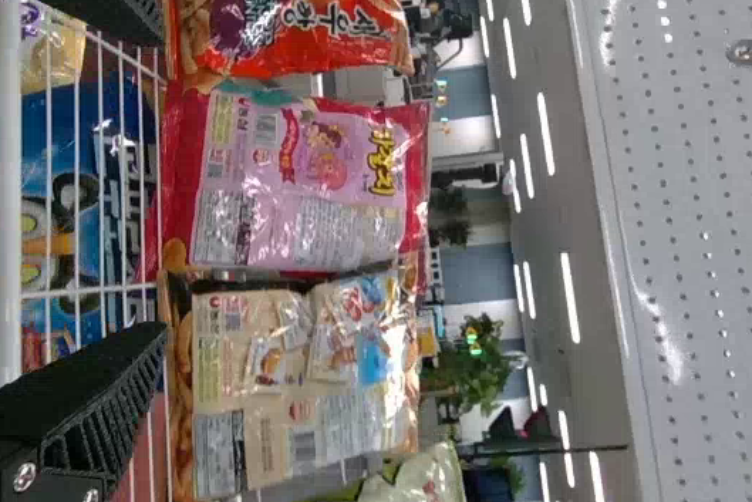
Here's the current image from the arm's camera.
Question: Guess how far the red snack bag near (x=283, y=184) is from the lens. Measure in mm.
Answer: 441 mm

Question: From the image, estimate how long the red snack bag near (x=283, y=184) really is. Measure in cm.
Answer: 22.3 cm

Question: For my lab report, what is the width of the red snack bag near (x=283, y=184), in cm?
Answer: 14.5 cm

